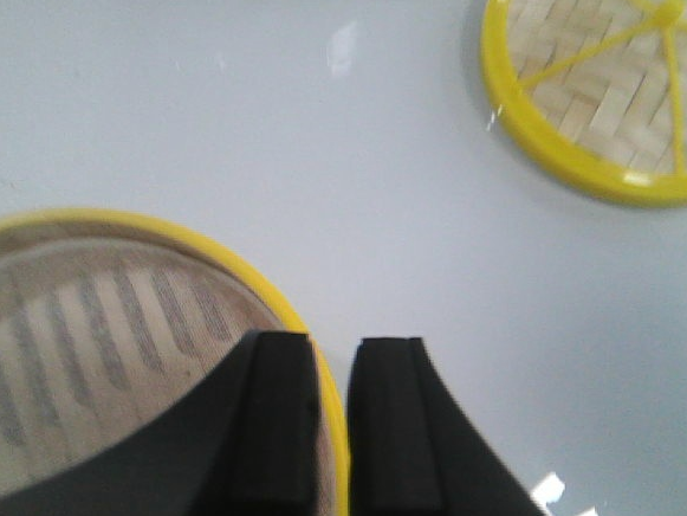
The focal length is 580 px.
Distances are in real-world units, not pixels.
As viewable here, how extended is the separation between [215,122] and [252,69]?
4.9 centimetres

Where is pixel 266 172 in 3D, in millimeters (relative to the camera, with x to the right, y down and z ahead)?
(-51, -57, 382)

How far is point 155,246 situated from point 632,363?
27.9 cm

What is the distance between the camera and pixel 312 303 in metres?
0.36

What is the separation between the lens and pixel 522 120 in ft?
1.24

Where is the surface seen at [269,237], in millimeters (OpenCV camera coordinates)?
(-47, -13, 368)

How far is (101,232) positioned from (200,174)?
129 mm

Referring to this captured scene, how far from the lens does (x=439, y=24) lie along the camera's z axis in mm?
423

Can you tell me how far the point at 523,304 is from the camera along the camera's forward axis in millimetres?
360

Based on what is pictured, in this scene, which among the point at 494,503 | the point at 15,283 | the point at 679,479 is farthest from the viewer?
the point at 679,479

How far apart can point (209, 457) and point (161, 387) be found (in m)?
0.24

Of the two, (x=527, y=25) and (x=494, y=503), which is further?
(x=527, y=25)

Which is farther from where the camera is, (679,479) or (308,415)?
(679,479)

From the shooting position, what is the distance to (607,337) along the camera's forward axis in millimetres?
355

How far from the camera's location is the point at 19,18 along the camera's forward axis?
411 millimetres

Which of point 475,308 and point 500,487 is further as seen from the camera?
point 475,308

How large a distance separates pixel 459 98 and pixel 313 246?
0.15 m

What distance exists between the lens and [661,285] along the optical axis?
1.203ft

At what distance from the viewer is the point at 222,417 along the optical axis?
0.08 m

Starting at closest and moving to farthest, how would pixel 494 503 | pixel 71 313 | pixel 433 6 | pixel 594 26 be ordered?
pixel 494 503
pixel 71 313
pixel 594 26
pixel 433 6

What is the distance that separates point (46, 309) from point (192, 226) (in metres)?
0.10

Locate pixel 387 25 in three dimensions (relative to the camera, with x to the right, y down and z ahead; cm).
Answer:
(3.2, -17.0, 42.1)

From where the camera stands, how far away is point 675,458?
1.099 ft
